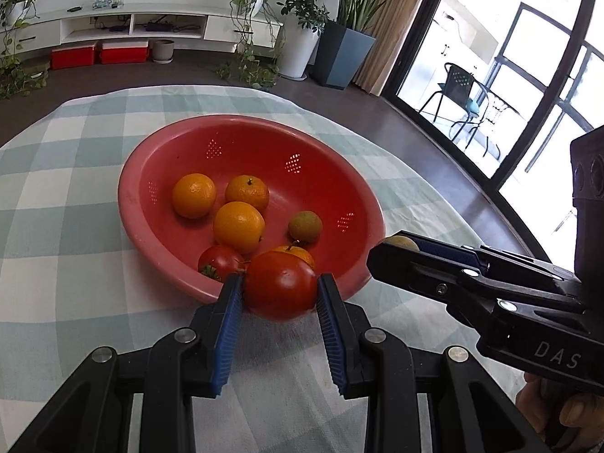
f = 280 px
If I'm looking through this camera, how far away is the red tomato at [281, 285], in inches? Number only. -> 4.2
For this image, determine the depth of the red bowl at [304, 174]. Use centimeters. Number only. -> 26.8
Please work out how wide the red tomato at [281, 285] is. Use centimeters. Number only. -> 2.9
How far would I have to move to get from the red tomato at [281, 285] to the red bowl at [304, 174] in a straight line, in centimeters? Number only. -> 17.5
